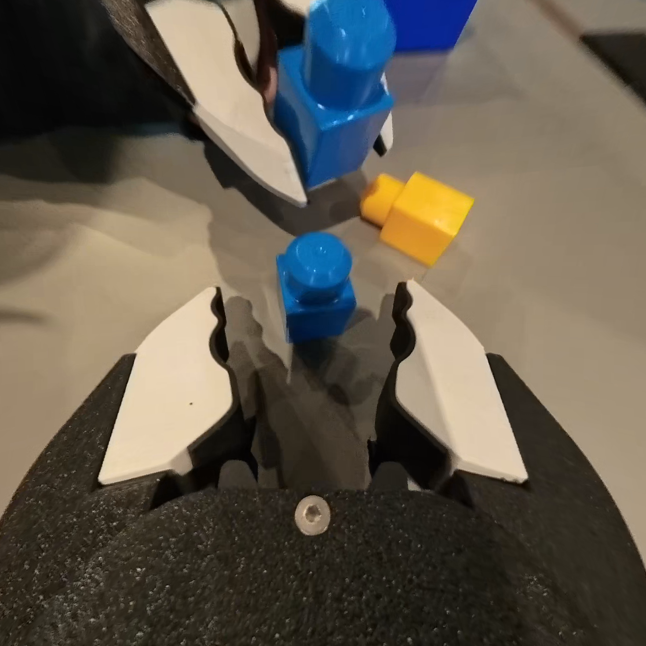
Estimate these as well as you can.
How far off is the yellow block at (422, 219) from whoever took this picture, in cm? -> Somewhere near 16.1 cm.
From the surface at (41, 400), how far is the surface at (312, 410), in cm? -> My estimate is 12.7 cm.
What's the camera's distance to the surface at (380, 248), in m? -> Depth: 0.189 m.
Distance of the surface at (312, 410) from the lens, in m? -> Its depth is about 0.147 m.
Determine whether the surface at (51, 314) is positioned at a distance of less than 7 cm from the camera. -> no
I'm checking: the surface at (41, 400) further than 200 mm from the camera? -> no
